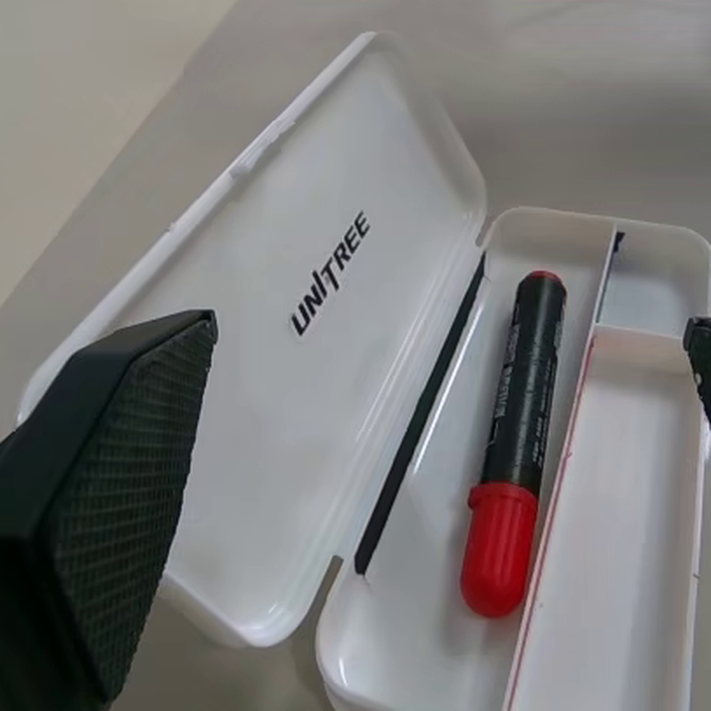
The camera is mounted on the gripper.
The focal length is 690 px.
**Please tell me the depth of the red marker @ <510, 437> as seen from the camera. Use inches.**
roughly 8.1 inches

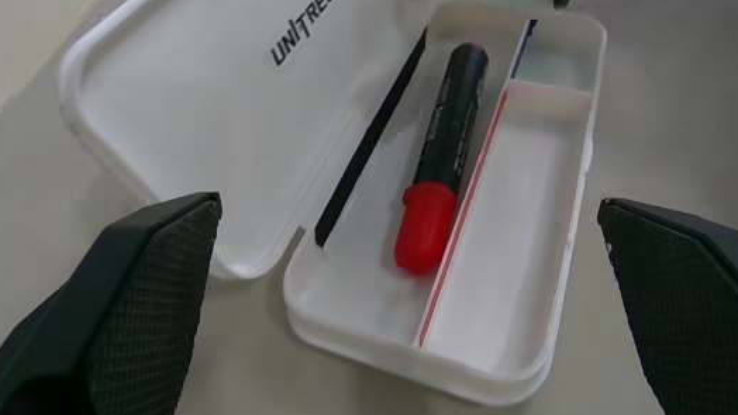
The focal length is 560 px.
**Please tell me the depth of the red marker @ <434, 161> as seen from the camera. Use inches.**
roughly 8.4 inches

